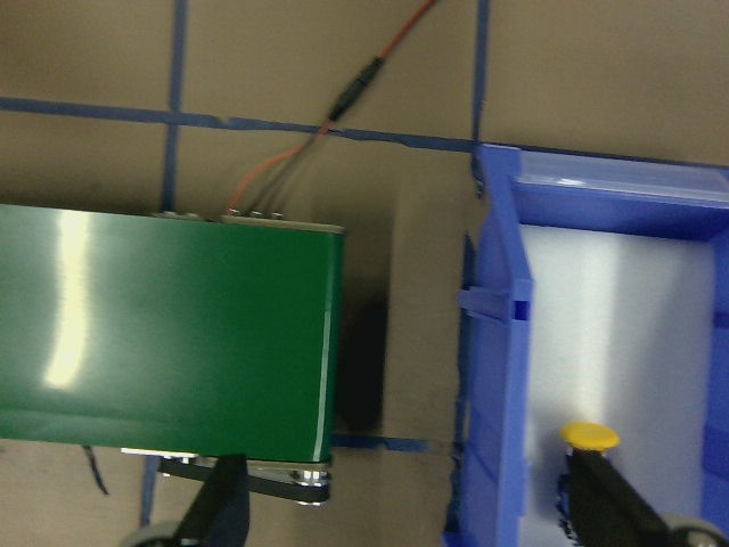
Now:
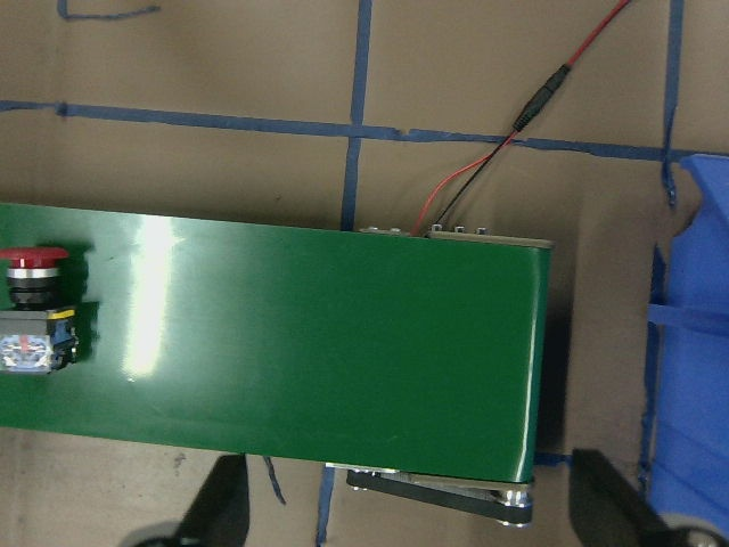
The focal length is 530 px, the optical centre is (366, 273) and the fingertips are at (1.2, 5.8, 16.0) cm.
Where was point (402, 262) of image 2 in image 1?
[194, 246]
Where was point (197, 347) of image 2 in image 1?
out of view
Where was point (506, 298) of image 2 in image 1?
[300, 281]
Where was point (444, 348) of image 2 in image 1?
[240, 331]
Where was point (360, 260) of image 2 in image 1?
[152, 243]
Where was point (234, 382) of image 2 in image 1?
[30, 367]
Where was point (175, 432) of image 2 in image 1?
out of view
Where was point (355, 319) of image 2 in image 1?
[151, 303]
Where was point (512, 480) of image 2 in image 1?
[308, 460]
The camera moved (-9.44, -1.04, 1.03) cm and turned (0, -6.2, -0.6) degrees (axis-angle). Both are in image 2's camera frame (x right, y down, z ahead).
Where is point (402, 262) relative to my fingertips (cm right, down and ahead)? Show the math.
Same point in image 1: (194, 246)
Lens distortion: small
Corrected for the turn = (194, 246) rotated by (0, 6.2, 0.6) degrees = (256, 245)
Shift in x = 256 - 402 = -146 px
Pixels from centre = 256 - 366 = -110 px
Depth = (focal length * move right - pixels from centre * move ahead) / shift = (530 * (-9.44) - (-110) * 1.03) / (-146) = (-5003.2 - (-113.3)) / (-146) = -4889.9 / (-146) = 33.5 cm
Right of the camera = (x - centre x) * depth / focal length = (402 - 366) * 33.5 / 530 = 2.3 cm
Down from the camera = (y - centre y) * depth / focal length = (262 - 273) * 33.5 / 530 = -0.7 cm
From the fingertips = (right, down, depth) - fingertips = (2.3, -0.7, 33.5) - (1.2, 5.8, 16.0) = (1.1, -6.5, 17.5) cm
Between the fingers? no
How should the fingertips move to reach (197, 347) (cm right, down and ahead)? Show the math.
Same point in image 1: out of view, so can't triangulate
Estimated depth ≈ 34.8 cm
Right of the camera = (x - centre x) * depth / focal length = (197 - 366) * 34.8 / 530 = -11.1 cm
Down from the camera = (y - centre y) * depth / focal length = (347 - 273) * 34.8 / 530 = 4.9 cm
From the fingertips = (right, down, depth) - fingertips = (-11.1, 4.9, 34.8) - (1.2, 5.8, 16.0) = (-12.3, -0.9, 18.8) cm
Between the fingers? no
